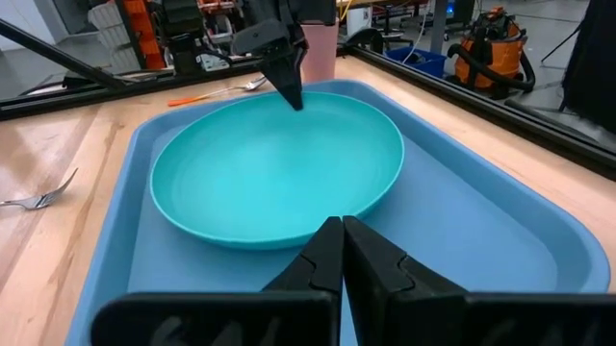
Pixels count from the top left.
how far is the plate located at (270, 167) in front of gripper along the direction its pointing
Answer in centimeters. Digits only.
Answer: 24.4
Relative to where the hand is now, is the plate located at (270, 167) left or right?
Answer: left
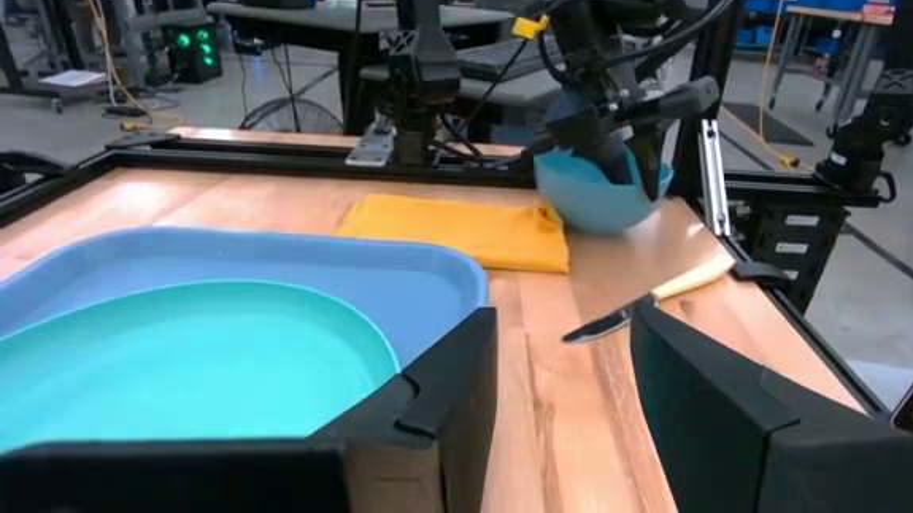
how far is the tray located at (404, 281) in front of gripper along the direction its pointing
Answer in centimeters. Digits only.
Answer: 30.9
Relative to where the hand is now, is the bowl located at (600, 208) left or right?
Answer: right
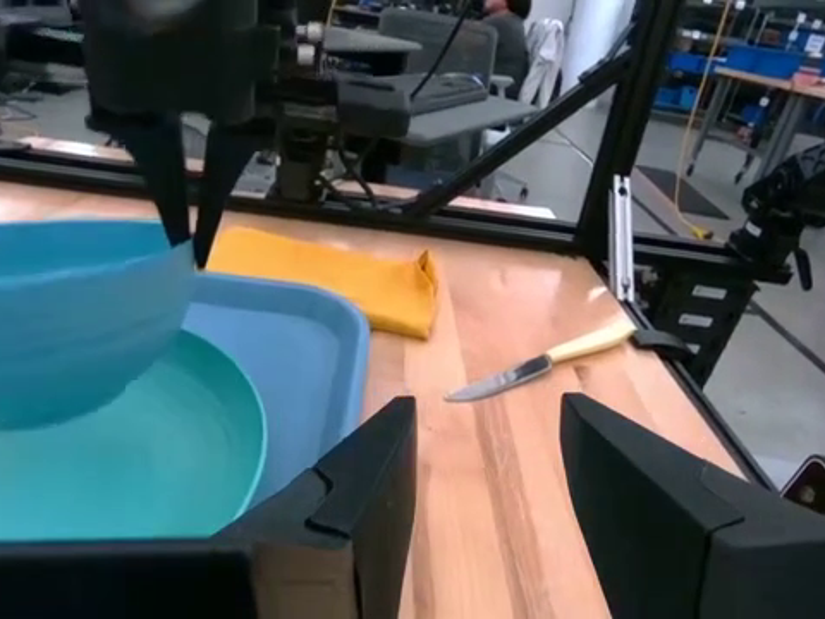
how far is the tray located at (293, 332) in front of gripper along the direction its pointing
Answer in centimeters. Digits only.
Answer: 30.7
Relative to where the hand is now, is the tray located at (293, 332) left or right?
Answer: left
